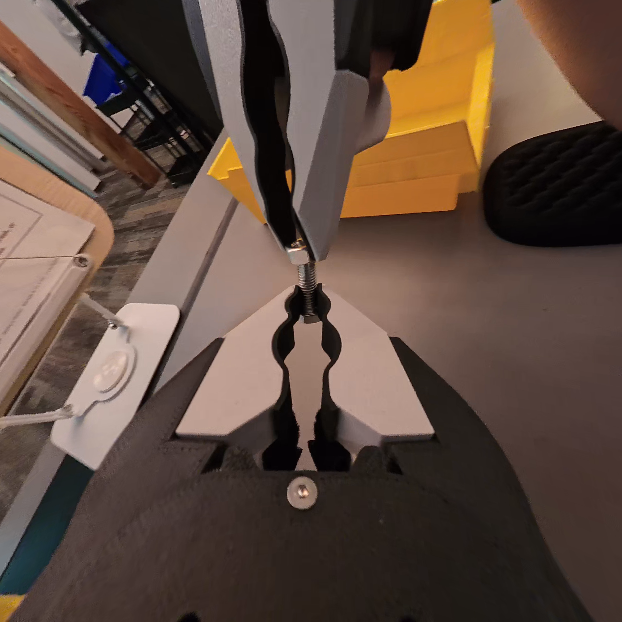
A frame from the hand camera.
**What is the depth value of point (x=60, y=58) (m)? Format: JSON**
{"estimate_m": 3.36}

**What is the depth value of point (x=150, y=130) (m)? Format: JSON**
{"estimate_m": 2.06}

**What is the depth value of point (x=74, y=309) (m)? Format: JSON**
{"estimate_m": 2.17}

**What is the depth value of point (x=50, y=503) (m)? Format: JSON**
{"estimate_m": 0.33}

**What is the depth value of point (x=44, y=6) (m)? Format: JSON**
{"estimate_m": 1.86}

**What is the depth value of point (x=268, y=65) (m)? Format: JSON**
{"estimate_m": 0.10}

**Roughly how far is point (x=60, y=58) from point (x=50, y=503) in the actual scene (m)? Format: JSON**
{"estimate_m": 5.46}

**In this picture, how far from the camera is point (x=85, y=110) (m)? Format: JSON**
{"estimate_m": 2.11}

